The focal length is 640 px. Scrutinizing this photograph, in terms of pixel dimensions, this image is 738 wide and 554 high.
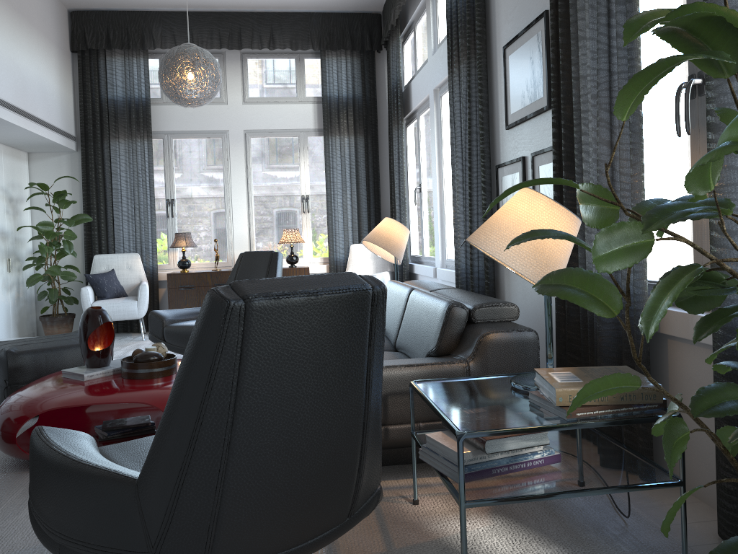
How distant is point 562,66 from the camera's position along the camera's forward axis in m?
2.65

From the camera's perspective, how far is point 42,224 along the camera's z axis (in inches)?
225

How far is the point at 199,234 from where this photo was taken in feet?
22.3

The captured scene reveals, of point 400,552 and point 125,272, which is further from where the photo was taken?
point 125,272

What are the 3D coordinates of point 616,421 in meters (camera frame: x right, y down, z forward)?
(0.61, 0.42, 1.58)

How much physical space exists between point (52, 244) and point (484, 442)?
5.38 m

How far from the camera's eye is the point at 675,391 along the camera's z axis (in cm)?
217

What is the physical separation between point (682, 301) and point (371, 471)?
764 mm

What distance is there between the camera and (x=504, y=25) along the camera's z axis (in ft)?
11.9

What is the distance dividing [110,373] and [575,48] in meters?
2.45

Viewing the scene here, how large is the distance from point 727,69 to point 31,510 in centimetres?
173

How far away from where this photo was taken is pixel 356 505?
145cm

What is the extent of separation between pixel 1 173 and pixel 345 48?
3.57 m

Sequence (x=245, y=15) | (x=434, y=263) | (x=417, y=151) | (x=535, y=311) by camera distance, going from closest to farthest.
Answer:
(x=535, y=311) < (x=434, y=263) < (x=417, y=151) < (x=245, y=15)

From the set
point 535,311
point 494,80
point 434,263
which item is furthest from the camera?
point 434,263

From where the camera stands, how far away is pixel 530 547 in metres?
1.79

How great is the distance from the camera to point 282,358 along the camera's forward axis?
119 cm

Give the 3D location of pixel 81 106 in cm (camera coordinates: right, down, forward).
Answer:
(-292, -147, 649)

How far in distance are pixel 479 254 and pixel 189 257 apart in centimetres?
384

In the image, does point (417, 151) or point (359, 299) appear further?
point (417, 151)

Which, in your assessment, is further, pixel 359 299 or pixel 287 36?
pixel 287 36

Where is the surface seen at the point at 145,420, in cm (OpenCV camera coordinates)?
(-105, 80, 301)

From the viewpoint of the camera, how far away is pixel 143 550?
4.01 ft
